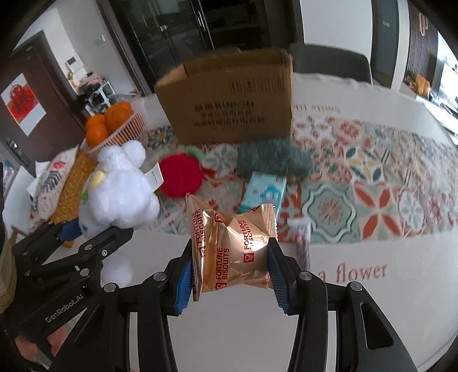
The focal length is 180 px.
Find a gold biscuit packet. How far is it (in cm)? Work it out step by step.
Position in the image: (229, 244)
Opposite edges: (192, 247), (268, 242)
Apparent size = √((268 - 192)² + (247 - 242)²) = 76 px
Physical size ≈ 4.6 cm
Depth = focal length · physical size / apparent size = 180 · 4.6 / 76 = 10.9 cm
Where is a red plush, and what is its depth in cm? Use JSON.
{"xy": [180, 169], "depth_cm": 25.6}
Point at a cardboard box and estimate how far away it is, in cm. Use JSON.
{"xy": [236, 96], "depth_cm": 24.2}
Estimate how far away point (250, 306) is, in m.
0.191
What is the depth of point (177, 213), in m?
0.284
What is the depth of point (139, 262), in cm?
25.0
